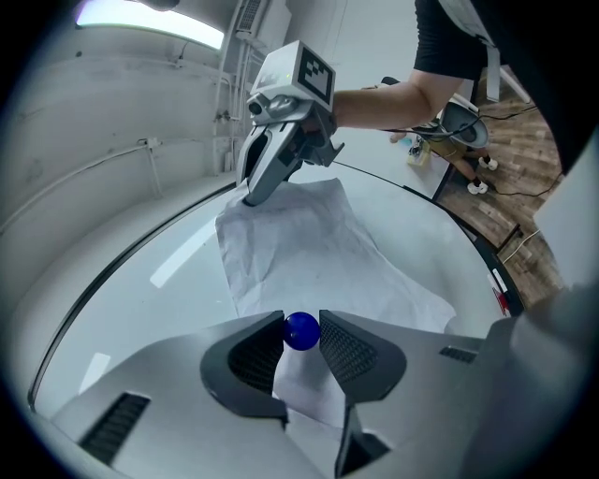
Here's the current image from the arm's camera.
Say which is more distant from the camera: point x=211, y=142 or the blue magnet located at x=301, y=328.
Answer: point x=211, y=142
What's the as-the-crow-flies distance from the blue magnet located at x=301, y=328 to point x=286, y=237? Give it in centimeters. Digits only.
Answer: 10.3
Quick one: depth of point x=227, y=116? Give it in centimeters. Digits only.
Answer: 113.1
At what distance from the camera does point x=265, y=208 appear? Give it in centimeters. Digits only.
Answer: 16.2
